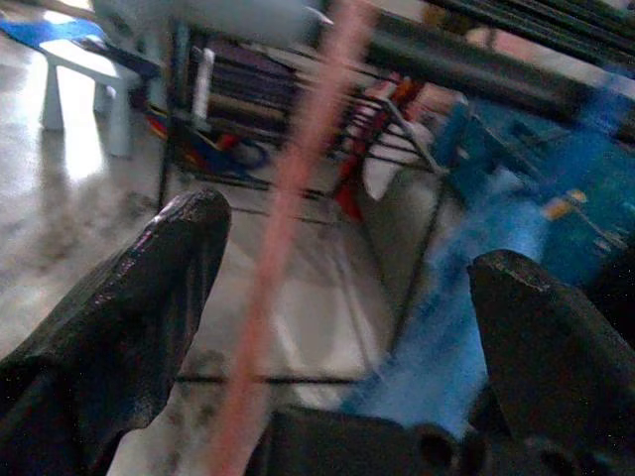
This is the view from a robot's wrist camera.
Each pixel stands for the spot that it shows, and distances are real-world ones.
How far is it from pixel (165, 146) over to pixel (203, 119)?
The distance is about 8.1 centimetres.

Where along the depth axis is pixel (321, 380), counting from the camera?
The camera is 89.4 centimetres from pixel (321, 380).

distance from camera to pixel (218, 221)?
About 9.2 centimetres.

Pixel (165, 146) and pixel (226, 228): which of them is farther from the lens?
Pixel (165, 146), it's more distant.

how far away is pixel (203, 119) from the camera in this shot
It's roughly 70.4 centimetres from the lens.

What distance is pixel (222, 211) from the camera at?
9.6 centimetres, roughly.

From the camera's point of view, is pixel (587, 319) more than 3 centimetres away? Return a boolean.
True

